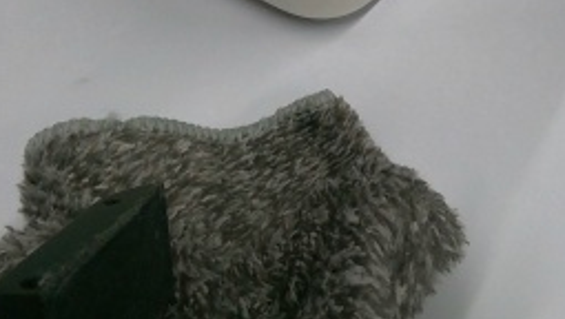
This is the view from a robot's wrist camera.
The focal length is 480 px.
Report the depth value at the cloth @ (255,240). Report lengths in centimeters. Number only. 12.8
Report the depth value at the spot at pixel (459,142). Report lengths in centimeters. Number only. 18.7
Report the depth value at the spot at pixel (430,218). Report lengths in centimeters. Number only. 12.4
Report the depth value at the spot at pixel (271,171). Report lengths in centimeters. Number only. 16.5
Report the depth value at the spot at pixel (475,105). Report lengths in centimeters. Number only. 19.7
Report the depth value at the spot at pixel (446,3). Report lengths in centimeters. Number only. 23.0
